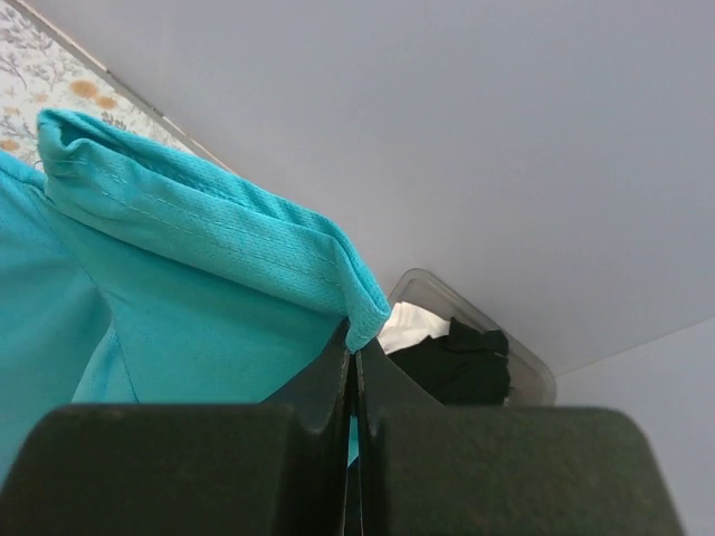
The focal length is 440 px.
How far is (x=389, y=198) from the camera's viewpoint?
0.647 meters

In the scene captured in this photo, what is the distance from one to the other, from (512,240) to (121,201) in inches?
20.83

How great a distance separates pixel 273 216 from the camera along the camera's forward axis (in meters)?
0.147

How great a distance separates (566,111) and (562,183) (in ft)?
0.280

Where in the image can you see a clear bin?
[527, 372]

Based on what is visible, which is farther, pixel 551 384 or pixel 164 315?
pixel 551 384

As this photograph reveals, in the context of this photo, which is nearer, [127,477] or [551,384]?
[127,477]

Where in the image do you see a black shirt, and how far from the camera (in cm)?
(464, 362), 61.9 cm

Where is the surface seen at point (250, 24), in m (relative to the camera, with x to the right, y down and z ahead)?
(-0.141, -0.328, 0.574)

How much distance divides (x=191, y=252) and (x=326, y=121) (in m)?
0.511

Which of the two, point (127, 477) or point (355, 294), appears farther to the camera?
point (355, 294)

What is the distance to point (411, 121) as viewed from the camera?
0.553 metres

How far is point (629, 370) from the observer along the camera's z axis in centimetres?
58.0

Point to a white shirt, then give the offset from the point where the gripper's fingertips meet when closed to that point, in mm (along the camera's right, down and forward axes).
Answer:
(412, 326), offset (88, 65, 542)

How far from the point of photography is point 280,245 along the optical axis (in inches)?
5.62

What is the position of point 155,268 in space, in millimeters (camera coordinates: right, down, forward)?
(-74, -2, 160)

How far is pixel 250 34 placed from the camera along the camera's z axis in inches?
22.97

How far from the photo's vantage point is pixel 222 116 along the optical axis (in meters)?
0.706

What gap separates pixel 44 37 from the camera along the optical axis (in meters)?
0.735

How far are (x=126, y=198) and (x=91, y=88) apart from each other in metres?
0.737
